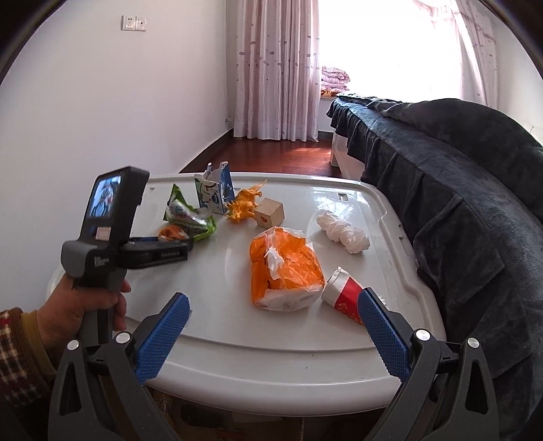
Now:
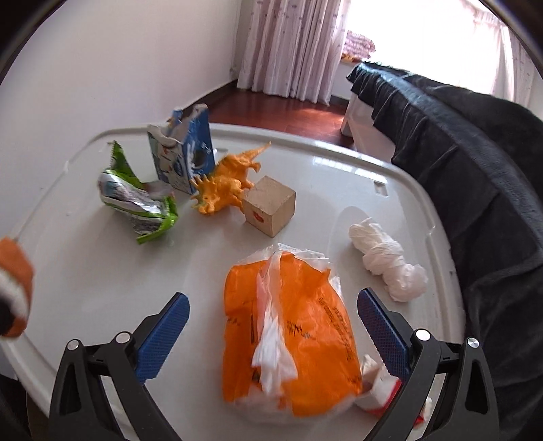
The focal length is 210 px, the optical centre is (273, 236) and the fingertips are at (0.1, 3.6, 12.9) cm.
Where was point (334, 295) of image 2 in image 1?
[308, 249]
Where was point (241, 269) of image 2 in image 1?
[257, 239]
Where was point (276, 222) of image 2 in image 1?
[274, 221]
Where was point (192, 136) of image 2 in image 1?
[222, 179]
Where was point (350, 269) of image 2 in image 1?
[321, 241]
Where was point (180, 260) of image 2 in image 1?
[221, 248]
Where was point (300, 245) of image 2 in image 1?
[287, 227]
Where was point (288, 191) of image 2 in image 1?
[278, 203]
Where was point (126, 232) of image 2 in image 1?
[184, 237]
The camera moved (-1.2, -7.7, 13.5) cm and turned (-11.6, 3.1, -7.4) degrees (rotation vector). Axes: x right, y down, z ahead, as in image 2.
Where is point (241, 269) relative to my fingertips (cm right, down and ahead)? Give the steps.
Same point in image 1: (257, 239)
Lens distortion: small
Corrected for the turn = (257, 239) rotated by (11.6, -3.1, 7.4) degrees = (248, 193)
Disparity in y = 193 - 269 = -76 px
Pixels from centre = 193 - 236 = -43 px
Depth = (focal length * move down - pixels from centre * move ahead) / disparity = (210 * (-7.7) - (-43) * 13.5) / (-76) = (-1617 - (-580.5)) / (-76) = -1036.5 / (-76) = 13.6 cm
Right of the camera = (x - centre x) * depth / focal length = (241 - 273) * 13.6 / 210 = -2.1 cm
Down from the camera = (y - centre y) * depth / focal length = (269 - 236) * 13.6 / 210 = 2.1 cm
Offset = (right, down, depth) - fingertips = (-2.1, 2.1, 13.6) - (0.1, 3.6, 12.9) = (-2.2, -1.5, 0.7) cm
Would the fingertips close on that exact spot? maybe
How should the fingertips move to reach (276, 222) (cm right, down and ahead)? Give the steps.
Same point in image 1: (274, 221)
Lens distortion: small
Corrected for the turn = (274, 221) rotated by (11.6, -3.1, 7.4) degrees = (267, 177)
Disparity in y = 177 - 222 = -45 px
Pixels from centre = 177 - 236 = -59 px
Depth = (focal length * move down - pixels from centre * move ahead) / disparity = (210 * (-7.7) - (-59) * 13.5) / (-45) = (-1617 - (-796.5)) / (-45) = -820.5 / (-45) = 18.2 cm
Right of the camera = (x - centre x) * depth / focal length = (276 - 273) * 18.2 / 210 = 0.3 cm
Down from the camera = (y - centre y) * depth / focal length = (222 - 236) * 18.2 / 210 = -1.2 cm
Offset = (right, down, depth) - fingertips = (0.3, -1.2, 18.2) - (0.1, 3.6, 12.9) = (0.2, -4.8, 5.3) cm
Would the fingertips close on that exact spot? no
